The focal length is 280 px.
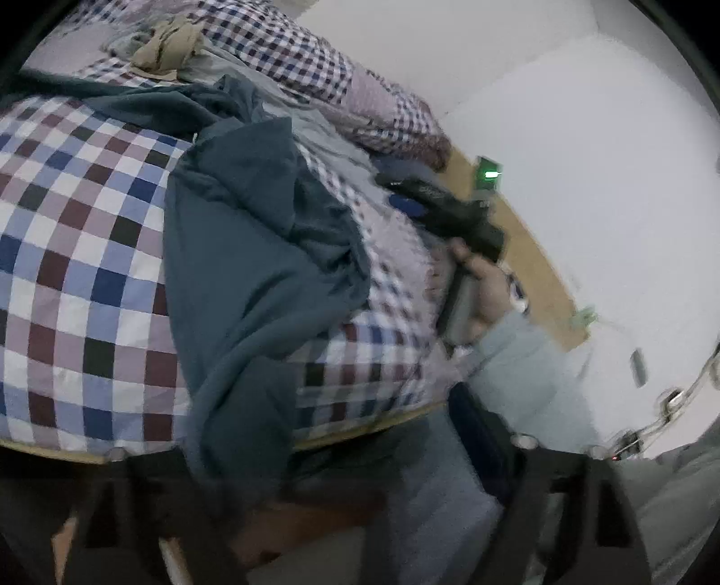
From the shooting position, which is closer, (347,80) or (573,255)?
(347,80)

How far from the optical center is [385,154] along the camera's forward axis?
3.585 feet

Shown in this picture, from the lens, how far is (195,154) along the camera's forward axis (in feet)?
0.667

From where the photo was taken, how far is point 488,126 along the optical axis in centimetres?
116.8

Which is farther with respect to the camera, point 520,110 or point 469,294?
point 520,110

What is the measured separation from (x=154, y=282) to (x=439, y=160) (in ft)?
4.449

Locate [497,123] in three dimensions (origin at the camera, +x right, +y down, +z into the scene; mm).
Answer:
(796, -1054, 1131)

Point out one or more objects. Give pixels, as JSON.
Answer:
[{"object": "checked bedspread", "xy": [77, 252]}, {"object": "dark teal garment", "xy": [252, 270]}]

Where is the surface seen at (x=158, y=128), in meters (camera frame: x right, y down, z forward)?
(-0.226, -0.212, 0.205)

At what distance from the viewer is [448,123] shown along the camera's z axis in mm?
1339

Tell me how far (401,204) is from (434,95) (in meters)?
1.466

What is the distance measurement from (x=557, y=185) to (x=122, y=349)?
145.0 centimetres

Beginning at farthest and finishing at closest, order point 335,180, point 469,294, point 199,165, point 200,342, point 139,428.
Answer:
point 335,180, point 469,294, point 199,165, point 200,342, point 139,428

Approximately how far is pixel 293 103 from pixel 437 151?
0.781 metres

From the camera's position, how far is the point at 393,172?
3.535ft

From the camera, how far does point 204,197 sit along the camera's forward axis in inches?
8.55

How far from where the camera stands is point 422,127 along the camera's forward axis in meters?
0.974

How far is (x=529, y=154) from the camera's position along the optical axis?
100.3cm
